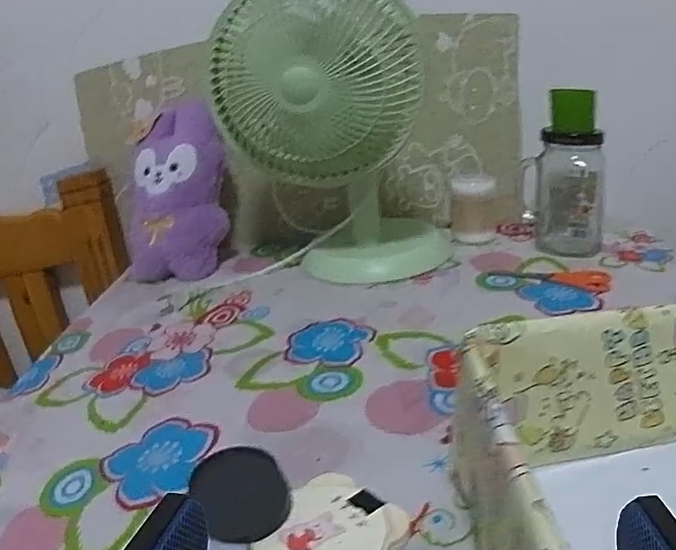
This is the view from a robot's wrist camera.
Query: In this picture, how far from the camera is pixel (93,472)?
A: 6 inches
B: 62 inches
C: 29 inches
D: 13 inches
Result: D
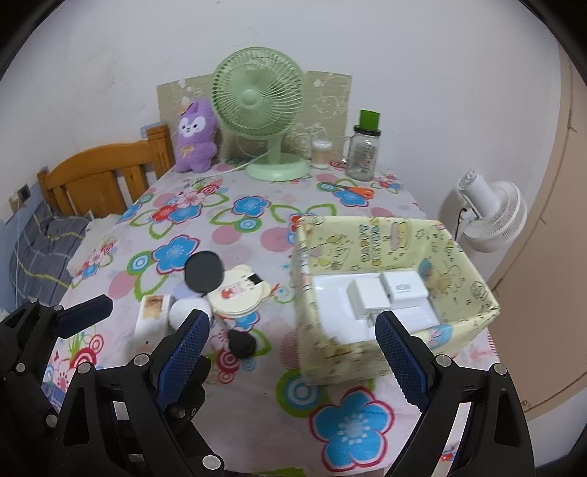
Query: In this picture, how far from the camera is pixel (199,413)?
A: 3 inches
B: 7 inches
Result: B
